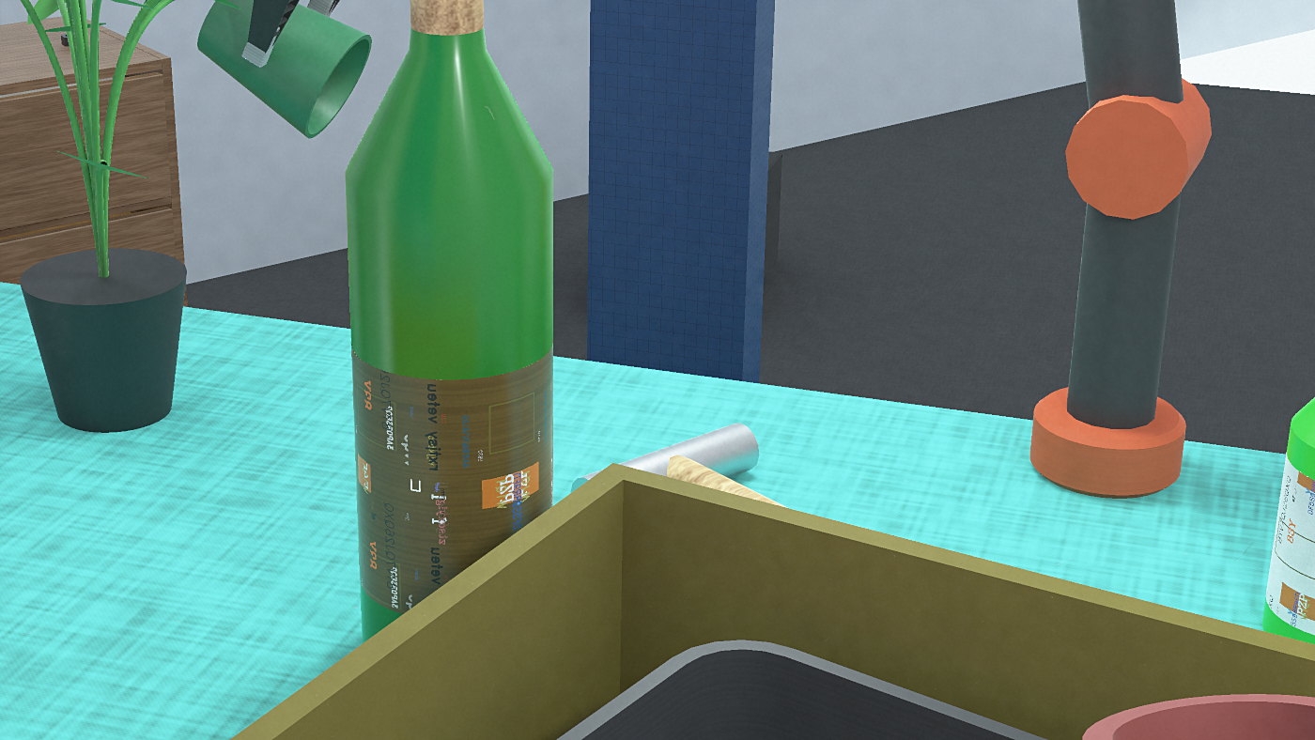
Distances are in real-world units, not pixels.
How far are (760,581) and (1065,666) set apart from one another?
13.1cm

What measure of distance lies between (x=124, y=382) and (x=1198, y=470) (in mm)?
598

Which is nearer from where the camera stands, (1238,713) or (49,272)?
(1238,713)

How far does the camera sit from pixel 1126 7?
1104 millimetres

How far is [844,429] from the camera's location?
126.4 cm

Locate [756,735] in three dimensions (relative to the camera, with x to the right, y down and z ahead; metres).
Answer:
(0.039, 0.145, 0.872)

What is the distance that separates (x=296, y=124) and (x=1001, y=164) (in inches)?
137.29

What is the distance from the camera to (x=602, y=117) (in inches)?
108.82

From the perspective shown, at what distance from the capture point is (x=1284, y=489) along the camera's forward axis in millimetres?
1027

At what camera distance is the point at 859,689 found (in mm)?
837

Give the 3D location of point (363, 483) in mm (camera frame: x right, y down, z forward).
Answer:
(-129, 50, 969)

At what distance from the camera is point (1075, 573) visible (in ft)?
3.635

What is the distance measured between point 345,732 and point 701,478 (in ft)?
1.320

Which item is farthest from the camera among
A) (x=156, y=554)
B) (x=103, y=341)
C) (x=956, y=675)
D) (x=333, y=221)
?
(x=333, y=221)

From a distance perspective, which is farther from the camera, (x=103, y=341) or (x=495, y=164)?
(x=103, y=341)

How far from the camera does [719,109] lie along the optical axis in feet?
8.908

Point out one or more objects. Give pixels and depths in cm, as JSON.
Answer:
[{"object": "cup", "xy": [290, 62], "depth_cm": 130.1}]

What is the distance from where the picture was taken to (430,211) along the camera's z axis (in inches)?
35.30
